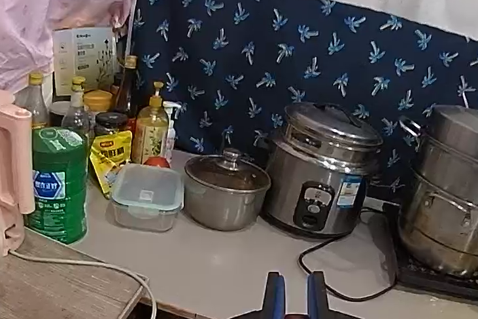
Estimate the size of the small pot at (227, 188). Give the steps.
Real size ≈ 17.5 cm
Opposite edges: (185, 189), (268, 189)
Apparent size = 268 - 185 = 83 px
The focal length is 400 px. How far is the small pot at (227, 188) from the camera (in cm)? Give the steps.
Depth = focal length × real size / apparent size = 400 × 17.5 / 83 = 84.3 cm
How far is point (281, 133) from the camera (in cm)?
88.1
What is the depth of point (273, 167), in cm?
88.5
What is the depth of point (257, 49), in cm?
103.4
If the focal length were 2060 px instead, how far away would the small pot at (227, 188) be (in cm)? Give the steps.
Depth = focal length × real size / apparent size = 2060 × 17.5 / 83 = 434.3 cm
